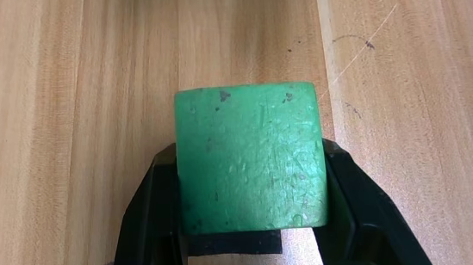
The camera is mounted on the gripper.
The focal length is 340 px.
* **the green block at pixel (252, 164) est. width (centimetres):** 4.3
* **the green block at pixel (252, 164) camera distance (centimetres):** 10.0
